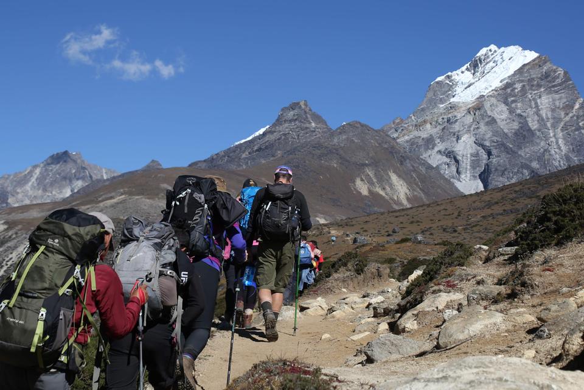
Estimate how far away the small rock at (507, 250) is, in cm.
1063.7
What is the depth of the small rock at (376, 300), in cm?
1142.6
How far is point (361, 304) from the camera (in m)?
11.633
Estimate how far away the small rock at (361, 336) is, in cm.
814.8
